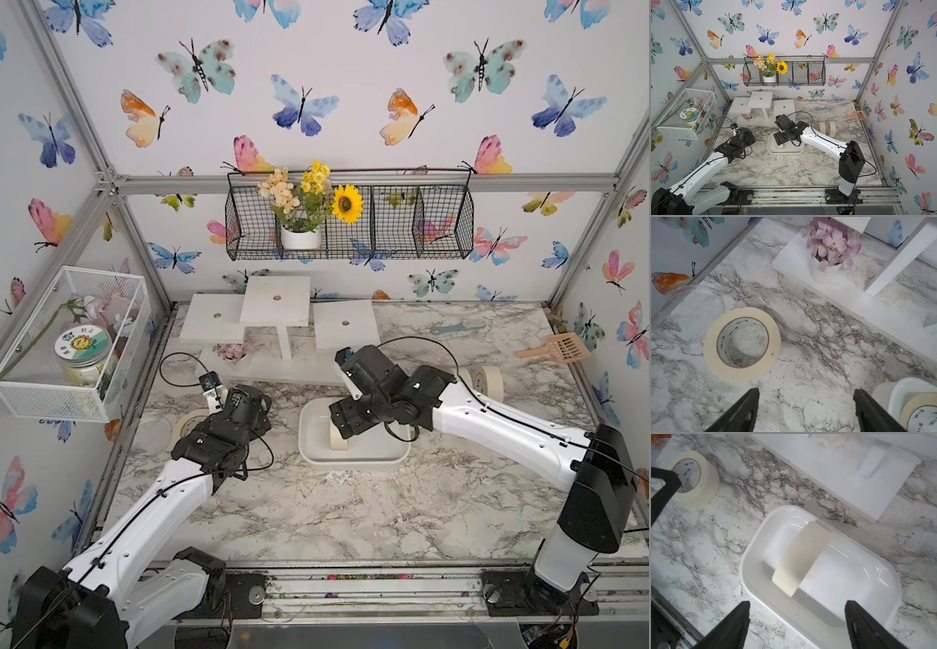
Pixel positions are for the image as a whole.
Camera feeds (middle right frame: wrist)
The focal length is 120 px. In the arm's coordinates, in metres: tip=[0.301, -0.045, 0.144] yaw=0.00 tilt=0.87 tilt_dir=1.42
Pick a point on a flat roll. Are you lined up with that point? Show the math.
Flat roll: pixel (775, 338)
Going straight down, the gripper lands at: (793, 385)
Gap right in the picture ≈ -0.037 m
Gap up in the picture ≈ 0.071 m
Picture right, in the arm's axes = (cos(yaw), sin(yaw)) = (cos(0.00), sin(0.00)) = (1.000, 0.000)
Picture up, in the arm's axes = (-sin(yaw), cos(yaw)) = (0.000, 1.000)
Move = gap right × picture right + gap up × picture up = -0.037 × (1.000, 0.000) + 0.071 × (0.000, 1.000) = (-0.037, 0.071) m
Target = tip + move = (0.301, -0.045) + (-0.037, 0.071) = (0.264, 0.026) m
Length of the move = √((-0.037)² + 0.071²) = 0.080 m
Lined up (within 0.02 m)? 0.080 ≥ 0.02, so no
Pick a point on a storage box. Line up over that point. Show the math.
Storage box: pixel (911, 382)
Going straight down, the gripper lands at: (793, 385)
Gap right in the picture ≈ 0.173 m
Gap up in the picture ≈ 0.005 m
Picture right, in the arm's axes = (cos(yaw), sin(yaw)) = (cos(0.00), sin(0.00)) = (1.000, 0.000)
Picture up, in the arm's axes = (-sin(yaw), cos(yaw)) = (0.000, 1.000)
Move = gap right × picture right + gap up × picture up = 0.173 × (1.000, 0.000) + 0.005 × (0.000, 1.000) = (0.173, 0.005) m
Target = tip + move = (0.301, -0.045) + (0.173, 0.005) = (0.474, -0.040) m
Length of the move = √(0.173² + 0.005²) = 0.173 m
Lined up before moving (within 0.02 m)? 0.173 ≥ 0.02, so no
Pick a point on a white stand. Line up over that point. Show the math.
White stand: pixel (855, 295)
Going straight down, the gripper lands at: (793, 385)
Gap right in the picture ≈ 0.138 m
Gap up in the picture ≈ 0.181 m
Picture right, in the arm's axes = (cos(yaw), sin(yaw)) = (cos(0.00), sin(0.00)) = (1.000, 0.000)
Picture up, in the arm's axes = (-sin(yaw), cos(yaw)) = (0.000, 1.000)
Move = gap right × picture right + gap up × picture up = 0.138 × (1.000, 0.000) + 0.181 × (0.000, 1.000) = (0.138, 0.181) m
Target = tip + move = (0.301, -0.045) + (0.138, 0.181) = (0.439, 0.136) m
Length of the move = √(0.138² + 0.181²) = 0.228 m
Lined up before moving (within 0.02 m)? 0.228 ≥ 0.02, so no
